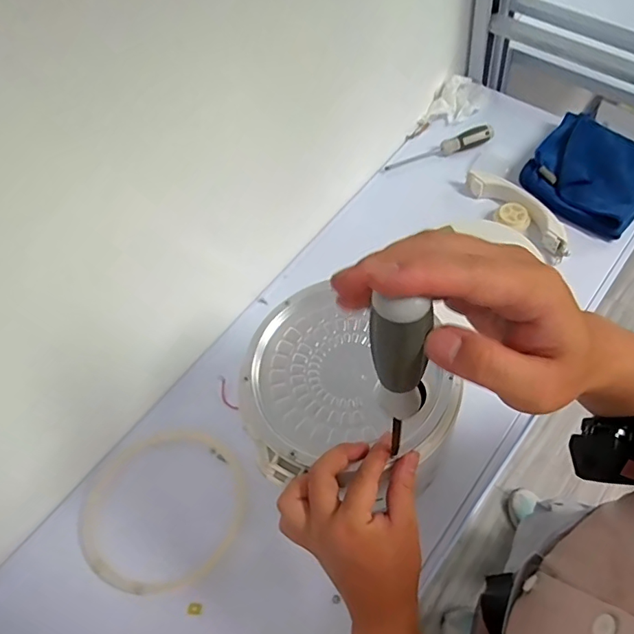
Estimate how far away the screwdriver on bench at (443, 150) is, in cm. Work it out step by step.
Opposite edges: (385, 172), (493, 129)
Actual span ≈ 19.2 cm
Apparent span = √((493 - 385)² + (172 - 129)²) = 116 px
Focal length ≈ 500 px
Depth = focal length · actual span / apparent span = 500 · 19.2 / 116 = 82.8 cm
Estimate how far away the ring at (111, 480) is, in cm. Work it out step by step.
Opposite edges: (79, 512), (246, 512)
Actual span ≈ 19.8 cm
Apparent span = 246 - 79 = 167 px
Depth = focal length · actual span / apparent span = 500 · 19.8 / 167 = 59.3 cm
